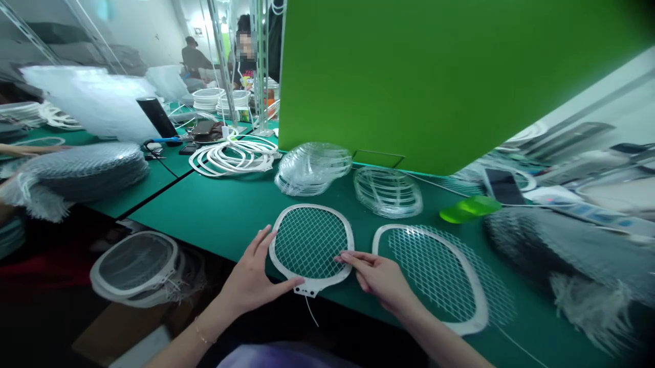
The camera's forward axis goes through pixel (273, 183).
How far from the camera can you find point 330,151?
50.2cm

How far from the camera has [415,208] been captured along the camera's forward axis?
428 mm

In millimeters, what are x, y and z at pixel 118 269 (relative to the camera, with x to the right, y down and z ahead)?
(-399, 294, 412)

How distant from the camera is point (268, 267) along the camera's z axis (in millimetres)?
316

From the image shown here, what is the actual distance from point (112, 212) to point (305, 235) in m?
0.492

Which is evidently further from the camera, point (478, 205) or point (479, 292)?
point (478, 205)

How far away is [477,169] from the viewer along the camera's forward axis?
56.1 cm

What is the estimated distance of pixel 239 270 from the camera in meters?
0.266

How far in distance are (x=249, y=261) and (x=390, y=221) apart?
0.368m

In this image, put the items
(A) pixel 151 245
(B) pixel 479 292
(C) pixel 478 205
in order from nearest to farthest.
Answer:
(B) pixel 479 292 → (C) pixel 478 205 → (A) pixel 151 245

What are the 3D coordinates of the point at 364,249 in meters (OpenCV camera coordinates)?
(0.198, 0.187, 0.345)

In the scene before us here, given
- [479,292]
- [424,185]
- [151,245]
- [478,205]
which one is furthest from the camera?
[424,185]

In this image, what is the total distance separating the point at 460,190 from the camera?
50.9 centimetres

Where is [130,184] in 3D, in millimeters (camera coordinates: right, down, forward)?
(-421, 4, 472)

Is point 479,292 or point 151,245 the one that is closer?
point 479,292

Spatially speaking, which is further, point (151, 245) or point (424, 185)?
point (424, 185)

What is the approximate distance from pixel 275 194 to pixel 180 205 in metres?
0.263

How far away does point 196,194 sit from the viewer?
464 millimetres

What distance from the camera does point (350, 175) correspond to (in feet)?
1.708

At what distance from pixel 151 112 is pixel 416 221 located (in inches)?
35.92

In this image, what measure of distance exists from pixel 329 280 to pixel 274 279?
4.00 inches

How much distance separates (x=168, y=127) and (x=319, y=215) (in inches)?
26.41

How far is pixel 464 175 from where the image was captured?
0.546m
